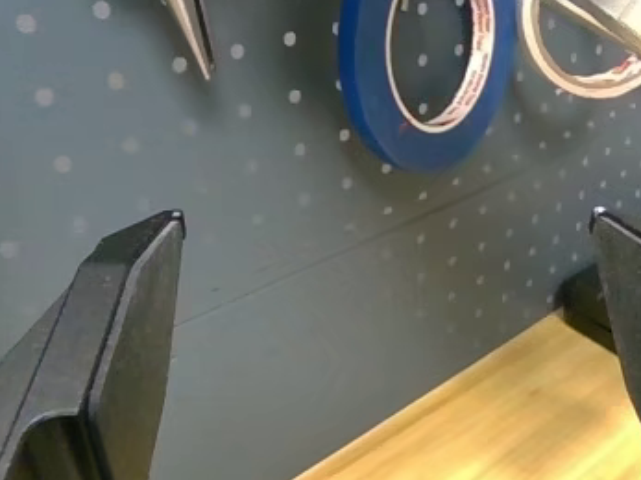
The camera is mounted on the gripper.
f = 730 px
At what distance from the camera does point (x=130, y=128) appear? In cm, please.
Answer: The depth is 25.6 cm.
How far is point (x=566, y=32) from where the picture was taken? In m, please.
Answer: Looks like 0.396 m.
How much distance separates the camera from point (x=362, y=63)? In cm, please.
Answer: It's 29.3 cm away.
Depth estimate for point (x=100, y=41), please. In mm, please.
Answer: 240 mm from the camera.
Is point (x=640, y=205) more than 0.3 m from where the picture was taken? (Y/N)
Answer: Y
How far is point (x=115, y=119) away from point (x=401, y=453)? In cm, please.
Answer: Around 25.3 cm, point to point.
